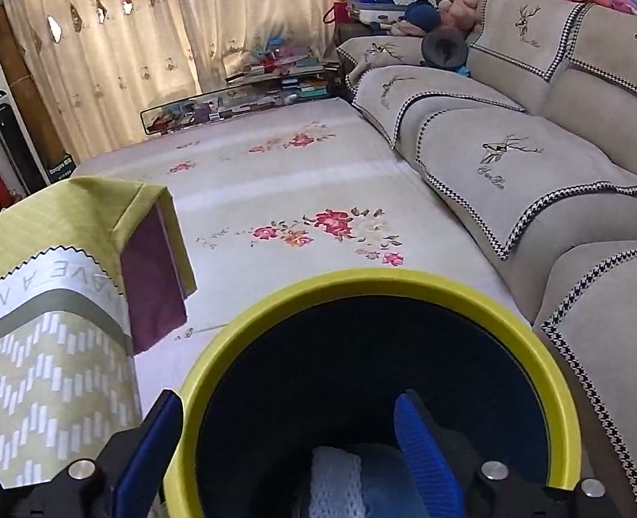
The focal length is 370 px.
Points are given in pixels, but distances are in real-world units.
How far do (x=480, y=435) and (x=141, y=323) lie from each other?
444mm

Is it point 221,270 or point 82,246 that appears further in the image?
point 221,270

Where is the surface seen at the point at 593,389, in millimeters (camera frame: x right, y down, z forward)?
(480, 200, 468)

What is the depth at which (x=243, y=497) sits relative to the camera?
226mm

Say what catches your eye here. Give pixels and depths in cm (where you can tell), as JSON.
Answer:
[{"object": "white foam net", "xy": [339, 517]}, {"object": "flowered rug", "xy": [291, 200], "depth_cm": 126.9}, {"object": "beige sofa", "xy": [590, 200], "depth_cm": 65.4}, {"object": "yellow-rimmed bin", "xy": [411, 284], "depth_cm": 24.2}]

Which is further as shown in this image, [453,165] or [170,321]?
[453,165]

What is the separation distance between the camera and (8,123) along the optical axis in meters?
1.568

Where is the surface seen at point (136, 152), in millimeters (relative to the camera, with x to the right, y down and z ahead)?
(-1112, -696, 2029)

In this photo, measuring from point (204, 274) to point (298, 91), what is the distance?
161.8cm

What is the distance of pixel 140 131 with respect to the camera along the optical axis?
2.445 m

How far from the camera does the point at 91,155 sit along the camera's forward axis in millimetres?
2392

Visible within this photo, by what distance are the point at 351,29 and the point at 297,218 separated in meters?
1.418

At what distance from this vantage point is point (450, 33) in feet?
5.239

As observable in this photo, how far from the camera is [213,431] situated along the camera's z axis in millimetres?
199

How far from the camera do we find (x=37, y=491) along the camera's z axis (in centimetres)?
5.3

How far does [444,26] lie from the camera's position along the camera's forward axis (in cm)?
162.8

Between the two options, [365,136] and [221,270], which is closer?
[221,270]

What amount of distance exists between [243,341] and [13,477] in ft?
0.530
